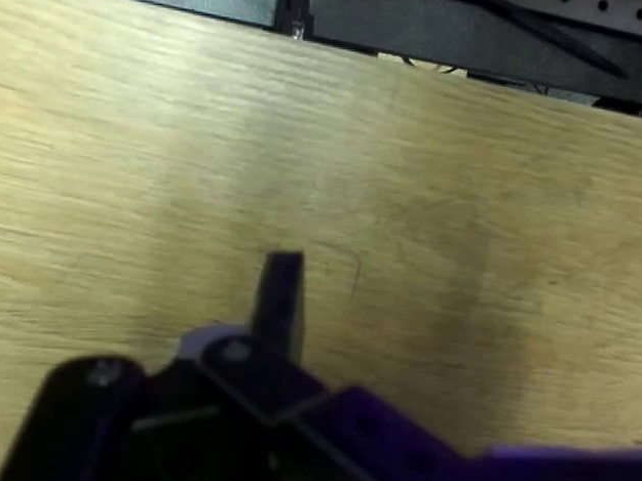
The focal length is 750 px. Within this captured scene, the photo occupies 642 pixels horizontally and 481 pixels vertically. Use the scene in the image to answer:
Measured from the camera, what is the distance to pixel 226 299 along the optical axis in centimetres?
28.1

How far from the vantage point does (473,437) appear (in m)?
0.31

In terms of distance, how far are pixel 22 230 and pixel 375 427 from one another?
0.679 feet

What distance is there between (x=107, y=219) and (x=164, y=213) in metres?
0.02

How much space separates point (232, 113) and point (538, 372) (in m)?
0.16

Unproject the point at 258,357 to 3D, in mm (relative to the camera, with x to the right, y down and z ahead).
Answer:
(-9, 18, 116)

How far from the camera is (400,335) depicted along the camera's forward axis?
294 mm

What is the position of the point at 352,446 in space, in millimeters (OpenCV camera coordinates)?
(4, 24, 88)

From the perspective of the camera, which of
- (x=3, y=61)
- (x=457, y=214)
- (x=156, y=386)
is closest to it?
(x=156, y=386)

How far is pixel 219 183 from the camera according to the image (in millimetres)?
274

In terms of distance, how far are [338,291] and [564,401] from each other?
0.11 m

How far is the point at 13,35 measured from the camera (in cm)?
25.5

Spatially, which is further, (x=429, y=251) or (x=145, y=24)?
(x=429, y=251)

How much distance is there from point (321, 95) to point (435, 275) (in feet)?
0.27

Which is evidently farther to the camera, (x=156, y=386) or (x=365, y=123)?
(x=365, y=123)

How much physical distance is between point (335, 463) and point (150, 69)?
206 mm

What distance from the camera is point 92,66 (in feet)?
0.86

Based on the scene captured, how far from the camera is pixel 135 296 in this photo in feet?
0.90

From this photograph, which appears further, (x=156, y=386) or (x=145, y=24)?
(x=145, y=24)

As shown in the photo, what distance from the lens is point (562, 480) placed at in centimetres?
9.1

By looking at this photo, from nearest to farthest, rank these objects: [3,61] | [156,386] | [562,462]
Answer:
[562,462] → [156,386] → [3,61]

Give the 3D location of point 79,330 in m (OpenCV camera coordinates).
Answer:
(-0.086, 0.032, 0.274)

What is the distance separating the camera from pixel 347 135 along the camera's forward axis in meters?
0.28
